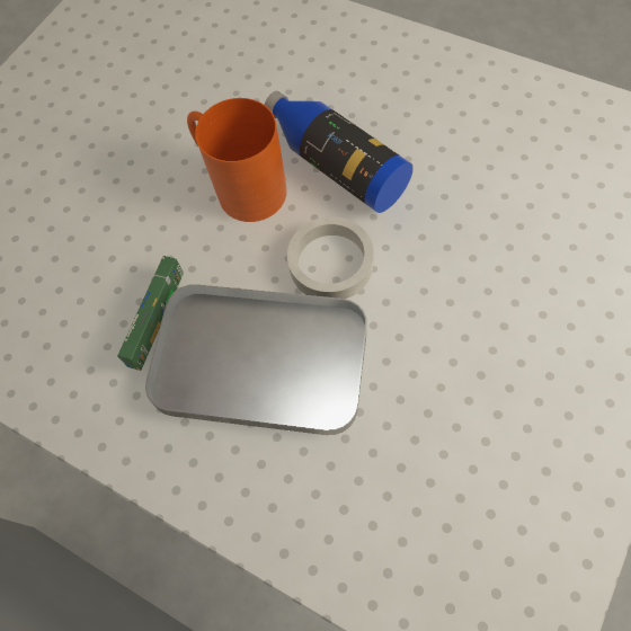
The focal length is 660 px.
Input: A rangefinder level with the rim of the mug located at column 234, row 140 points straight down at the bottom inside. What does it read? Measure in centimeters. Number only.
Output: 10.7
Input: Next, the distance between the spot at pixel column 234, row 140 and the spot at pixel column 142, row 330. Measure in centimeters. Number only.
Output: 25.0
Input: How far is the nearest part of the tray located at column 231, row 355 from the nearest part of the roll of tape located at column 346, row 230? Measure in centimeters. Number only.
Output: 0.5
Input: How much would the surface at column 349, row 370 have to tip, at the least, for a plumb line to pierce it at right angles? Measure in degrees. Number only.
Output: 0
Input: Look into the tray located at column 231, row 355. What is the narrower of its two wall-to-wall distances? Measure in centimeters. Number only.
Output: 14.2
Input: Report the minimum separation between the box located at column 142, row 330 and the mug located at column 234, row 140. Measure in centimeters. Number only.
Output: 8.9
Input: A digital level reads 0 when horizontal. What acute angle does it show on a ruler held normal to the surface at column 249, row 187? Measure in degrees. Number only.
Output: 1
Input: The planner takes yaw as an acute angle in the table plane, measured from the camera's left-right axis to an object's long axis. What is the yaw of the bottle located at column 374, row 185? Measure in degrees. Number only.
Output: 44
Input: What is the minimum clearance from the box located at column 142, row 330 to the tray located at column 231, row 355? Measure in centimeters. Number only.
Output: 0.5
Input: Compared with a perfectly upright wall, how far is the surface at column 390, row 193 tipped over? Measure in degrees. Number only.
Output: 0
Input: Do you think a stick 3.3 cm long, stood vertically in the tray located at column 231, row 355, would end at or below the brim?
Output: Nope.
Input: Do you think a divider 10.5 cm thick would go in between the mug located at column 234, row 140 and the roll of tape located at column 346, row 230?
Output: Nope.
